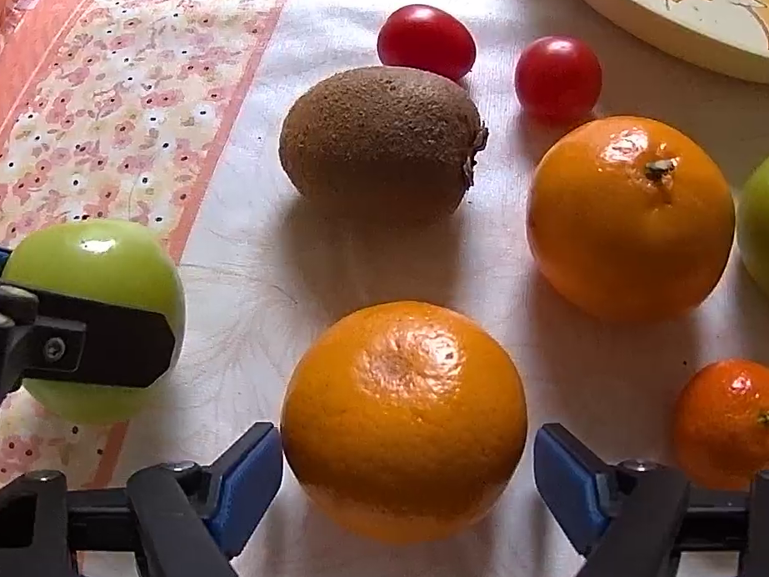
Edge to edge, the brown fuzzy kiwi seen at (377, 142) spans 5.9 centimetres.
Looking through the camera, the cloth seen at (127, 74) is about 23.7 centimetres away.
